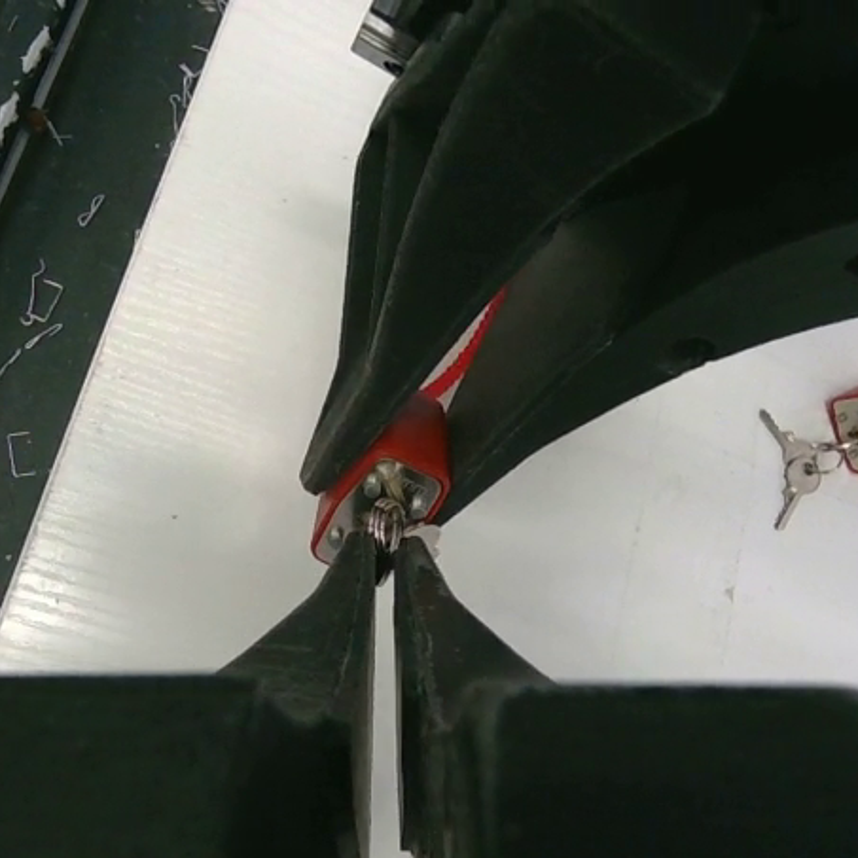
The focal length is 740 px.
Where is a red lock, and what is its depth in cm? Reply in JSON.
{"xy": [406, 464], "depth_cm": 14.8}
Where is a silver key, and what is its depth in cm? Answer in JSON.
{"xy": [802, 472], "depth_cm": 29.4}
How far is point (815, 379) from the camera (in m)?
0.31
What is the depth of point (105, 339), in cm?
21.4
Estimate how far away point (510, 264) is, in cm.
10.7
